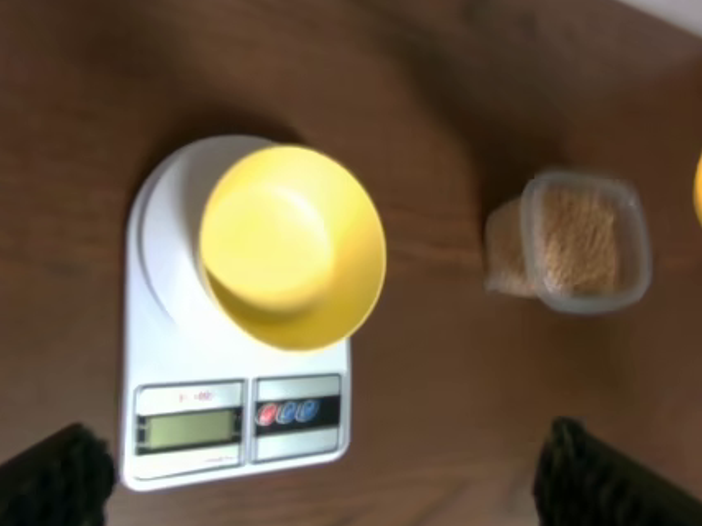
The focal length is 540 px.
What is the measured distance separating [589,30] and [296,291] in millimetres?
545

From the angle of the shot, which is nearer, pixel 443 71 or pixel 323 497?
pixel 323 497

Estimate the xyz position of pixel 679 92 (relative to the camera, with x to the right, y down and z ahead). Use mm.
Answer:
(464, -241, 770)

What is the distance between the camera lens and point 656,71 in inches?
29.16

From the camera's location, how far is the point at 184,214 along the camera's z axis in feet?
1.05

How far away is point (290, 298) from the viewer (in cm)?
34.5

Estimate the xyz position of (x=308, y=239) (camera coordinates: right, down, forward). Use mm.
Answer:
(-29, -16, 357)

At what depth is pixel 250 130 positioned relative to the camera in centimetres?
39.0

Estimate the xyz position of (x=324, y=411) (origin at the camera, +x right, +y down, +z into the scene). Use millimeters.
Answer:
(-19, 103, 371)

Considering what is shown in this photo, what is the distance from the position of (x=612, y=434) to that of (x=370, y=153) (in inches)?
15.55

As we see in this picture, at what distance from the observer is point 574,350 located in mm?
556

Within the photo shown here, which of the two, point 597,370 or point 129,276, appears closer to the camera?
point 129,276

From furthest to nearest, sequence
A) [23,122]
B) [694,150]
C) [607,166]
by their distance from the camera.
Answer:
1. [694,150]
2. [607,166]
3. [23,122]

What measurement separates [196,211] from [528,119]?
394 mm

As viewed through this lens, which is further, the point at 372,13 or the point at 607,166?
the point at 607,166

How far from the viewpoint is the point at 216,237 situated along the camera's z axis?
320mm

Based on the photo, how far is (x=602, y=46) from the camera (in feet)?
2.21

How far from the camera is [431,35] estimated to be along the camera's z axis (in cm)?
50.9

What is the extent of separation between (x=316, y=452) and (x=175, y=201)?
19.4cm

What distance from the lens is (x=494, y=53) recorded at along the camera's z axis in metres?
0.56

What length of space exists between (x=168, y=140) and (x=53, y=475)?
31.1 centimetres

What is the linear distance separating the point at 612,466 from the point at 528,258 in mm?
374

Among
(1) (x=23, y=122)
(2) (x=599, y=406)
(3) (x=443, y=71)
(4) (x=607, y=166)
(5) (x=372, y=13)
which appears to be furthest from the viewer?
(4) (x=607, y=166)
